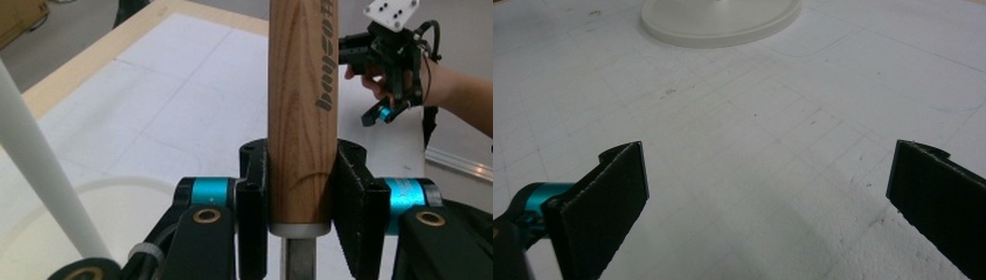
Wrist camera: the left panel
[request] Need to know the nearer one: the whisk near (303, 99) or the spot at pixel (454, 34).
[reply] The whisk near (303, 99) is in front.
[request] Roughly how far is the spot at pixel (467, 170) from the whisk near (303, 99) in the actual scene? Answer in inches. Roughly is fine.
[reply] Close to 63 in.
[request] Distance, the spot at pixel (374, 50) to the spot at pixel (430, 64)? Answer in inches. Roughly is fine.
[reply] approx 3 in
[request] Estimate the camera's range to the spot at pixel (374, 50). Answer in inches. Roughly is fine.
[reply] 16 in.
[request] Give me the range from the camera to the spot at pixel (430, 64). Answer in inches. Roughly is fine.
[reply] Its depth is about 16 in.
